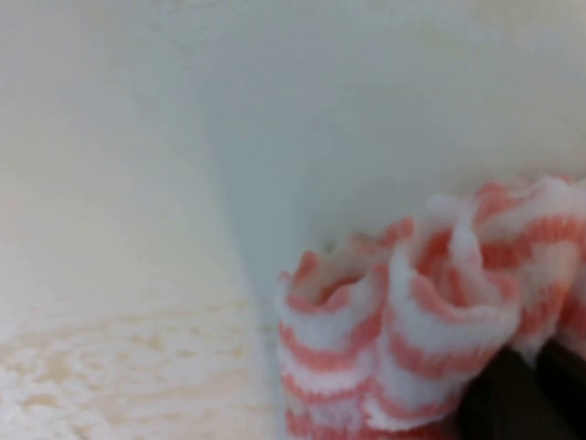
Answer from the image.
From the lens, the spot at pixel (262, 148) is about fourteen centimetres away.
Going straight from the spot at pixel (202, 85) to the spot at pixel (359, 47) covers four centimetres.
The spot at pixel (270, 373) appears at a camera distance of fourteen centimetres.
